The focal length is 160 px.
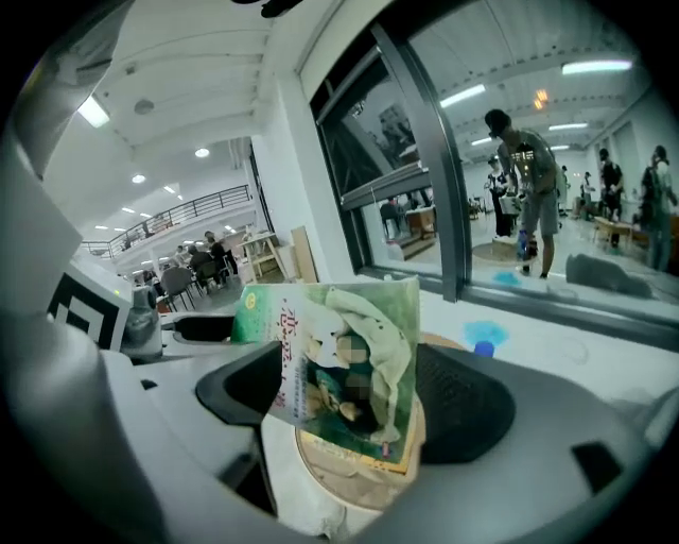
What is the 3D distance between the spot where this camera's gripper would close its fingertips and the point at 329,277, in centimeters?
133.9

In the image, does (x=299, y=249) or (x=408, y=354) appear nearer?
(x=408, y=354)

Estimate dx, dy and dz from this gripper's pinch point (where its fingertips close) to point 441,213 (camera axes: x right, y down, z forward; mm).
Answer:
(441, -299, 528)

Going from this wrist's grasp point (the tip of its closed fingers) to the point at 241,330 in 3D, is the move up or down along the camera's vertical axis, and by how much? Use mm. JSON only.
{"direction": "down", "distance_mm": 23}

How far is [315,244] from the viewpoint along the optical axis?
1423 millimetres

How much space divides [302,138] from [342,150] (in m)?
0.35

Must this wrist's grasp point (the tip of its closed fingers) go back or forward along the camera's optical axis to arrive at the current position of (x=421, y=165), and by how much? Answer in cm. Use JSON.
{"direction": "forward", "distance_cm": 53.4}

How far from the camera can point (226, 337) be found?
0.17 meters

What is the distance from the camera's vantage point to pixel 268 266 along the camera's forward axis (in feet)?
10.36

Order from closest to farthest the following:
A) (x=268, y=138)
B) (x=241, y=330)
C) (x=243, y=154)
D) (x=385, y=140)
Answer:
(x=241, y=330) → (x=385, y=140) → (x=268, y=138) → (x=243, y=154)

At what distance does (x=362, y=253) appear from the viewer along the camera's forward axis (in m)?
1.51

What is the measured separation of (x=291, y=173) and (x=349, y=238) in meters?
0.83

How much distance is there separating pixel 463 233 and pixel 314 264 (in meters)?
1.37

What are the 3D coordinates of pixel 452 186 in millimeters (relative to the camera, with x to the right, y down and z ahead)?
(472, -358, 582)

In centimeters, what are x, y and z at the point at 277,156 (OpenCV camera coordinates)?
(-75.9, -123.6, 148.9)

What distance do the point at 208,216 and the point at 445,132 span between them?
8172mm

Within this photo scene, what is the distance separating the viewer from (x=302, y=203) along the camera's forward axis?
132.8cm

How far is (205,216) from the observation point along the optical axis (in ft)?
17.59

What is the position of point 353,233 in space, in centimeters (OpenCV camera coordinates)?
(7.6, -31.5, 143.6)

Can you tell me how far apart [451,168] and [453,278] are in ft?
1.70

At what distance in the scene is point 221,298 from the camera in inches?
93.94

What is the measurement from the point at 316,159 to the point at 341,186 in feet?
1.01

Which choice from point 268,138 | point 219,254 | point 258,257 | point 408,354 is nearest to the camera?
point 408,354

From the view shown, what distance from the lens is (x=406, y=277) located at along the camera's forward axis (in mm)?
1115

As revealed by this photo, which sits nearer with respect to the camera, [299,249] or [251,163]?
[299,249]

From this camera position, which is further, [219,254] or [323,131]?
[219,254]

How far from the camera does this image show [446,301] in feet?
2.57
